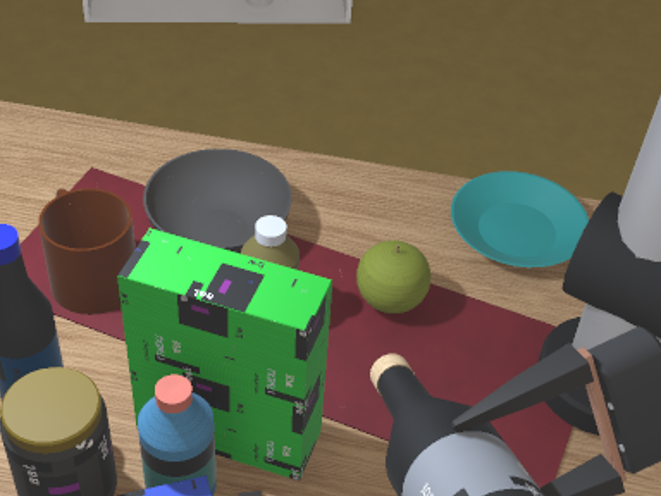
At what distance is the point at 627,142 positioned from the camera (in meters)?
2.856

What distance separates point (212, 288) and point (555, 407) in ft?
1.249

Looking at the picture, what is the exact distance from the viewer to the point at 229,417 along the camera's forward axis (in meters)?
0.970

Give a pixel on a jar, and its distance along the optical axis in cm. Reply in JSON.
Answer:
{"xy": [57, 445], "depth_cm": 87.6}

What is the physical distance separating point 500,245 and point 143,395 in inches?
17.81

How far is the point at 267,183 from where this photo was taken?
1.238 meters

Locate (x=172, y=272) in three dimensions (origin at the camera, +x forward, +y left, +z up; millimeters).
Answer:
(891, 127, -20)

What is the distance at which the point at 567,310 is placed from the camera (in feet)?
3.841

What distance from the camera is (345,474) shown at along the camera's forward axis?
101.0 centimetres

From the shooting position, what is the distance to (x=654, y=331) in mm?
951

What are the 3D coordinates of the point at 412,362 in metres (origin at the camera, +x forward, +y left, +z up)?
(1.106, -0.083, -0.116)

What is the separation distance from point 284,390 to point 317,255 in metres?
0.312

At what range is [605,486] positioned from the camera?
69.5cm

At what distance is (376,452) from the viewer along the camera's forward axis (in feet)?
3.378
